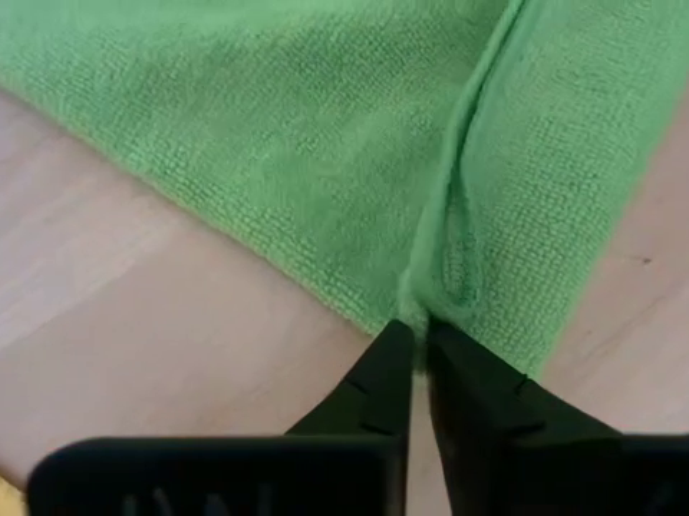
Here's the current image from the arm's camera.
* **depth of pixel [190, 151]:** 5.0 inches
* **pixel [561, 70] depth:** 5.2 inches
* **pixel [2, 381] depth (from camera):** 4.8 inches
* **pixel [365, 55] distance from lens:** 5.2 inches
